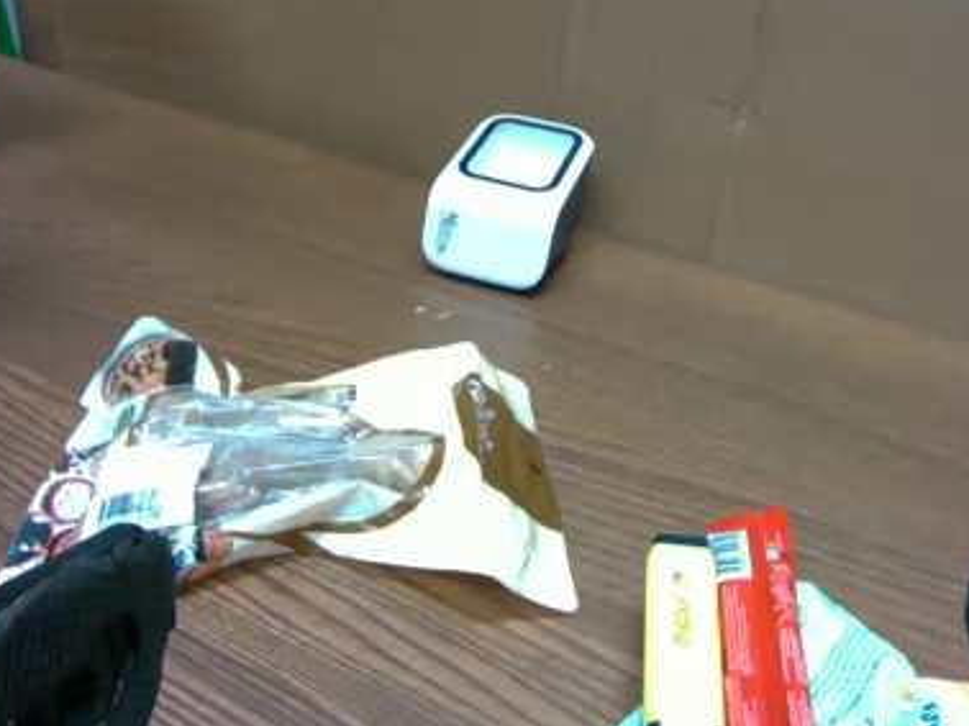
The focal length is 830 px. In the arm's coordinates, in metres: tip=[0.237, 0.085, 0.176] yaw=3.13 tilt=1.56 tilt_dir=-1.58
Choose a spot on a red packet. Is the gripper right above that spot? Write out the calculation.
Red packet: at (749, 537)
Where the gripper would land: below the image
Offset right in the image ≈ 0.090 m
Offset up in the image ≈ 0.180 m
Image right, in the arm's axes = (cos(yaw), sin(yaw)) = (cos(3.13), sin(3.13)) = (-1.000, 0.012)
Image up, in the arm's axes = (-sin(yaw), cos(yaw)) = (-0.012, -1.000)
Move = offset right * image right + offset up * image up = 0.090 * (-1.000, 0.012) + 0.180 * (-0.012, -1.000) = (-0.092, -0.179) m
Target = tip + move = (0.237, 0.085) + (-0.092, -0.179) = (0.145, -0.094) m
Distance to move = sqrt((-0.092)^2 + (-0.179)^2) = 0.201 m
Lined up (within 0.02 m)? 0.201 >= 0.02, so no
